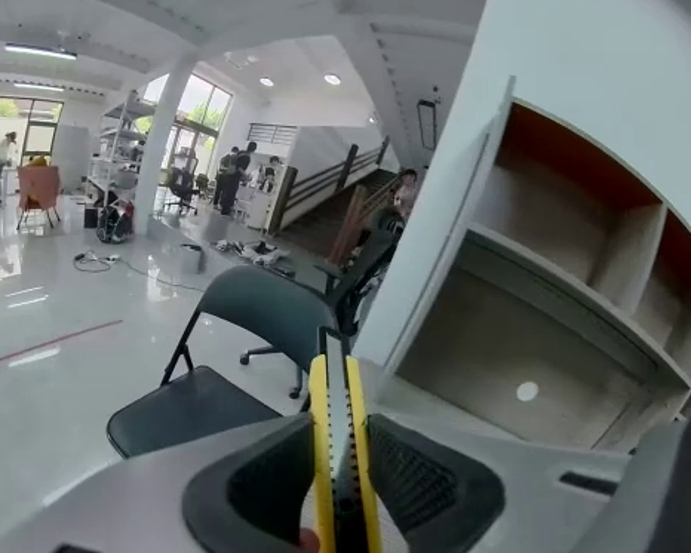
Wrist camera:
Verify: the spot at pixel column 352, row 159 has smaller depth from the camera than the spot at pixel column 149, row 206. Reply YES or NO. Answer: NO.
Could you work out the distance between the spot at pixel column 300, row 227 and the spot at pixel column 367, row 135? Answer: 9.8 ft.
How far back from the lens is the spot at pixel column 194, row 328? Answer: 4.5 ft.
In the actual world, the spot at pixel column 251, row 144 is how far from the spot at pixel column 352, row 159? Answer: 7.7 ft.
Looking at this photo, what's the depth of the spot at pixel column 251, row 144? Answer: 12.6 ft.
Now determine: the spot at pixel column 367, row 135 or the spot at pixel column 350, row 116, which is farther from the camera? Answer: The spot at pixel column 367, row 135.
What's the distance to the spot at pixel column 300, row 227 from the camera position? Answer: 13.9 ft.
